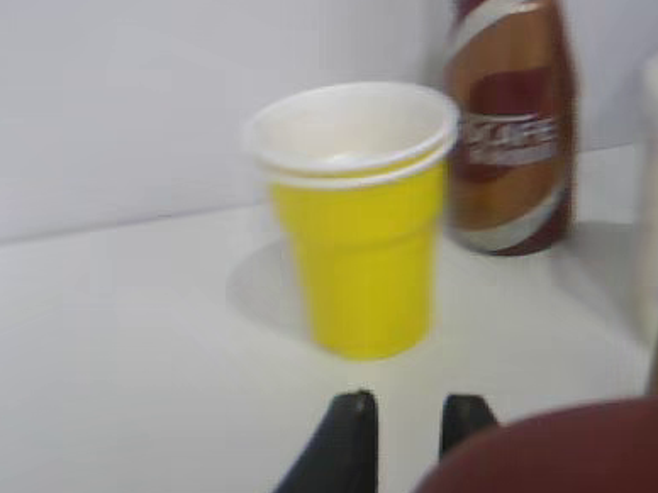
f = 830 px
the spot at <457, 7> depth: 32.8 cm
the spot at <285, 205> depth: 27.6 cm
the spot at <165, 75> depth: 38.7 cm
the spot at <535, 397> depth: 27.4 cm
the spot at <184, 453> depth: 27.4 cm
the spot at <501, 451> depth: 7.3 cm
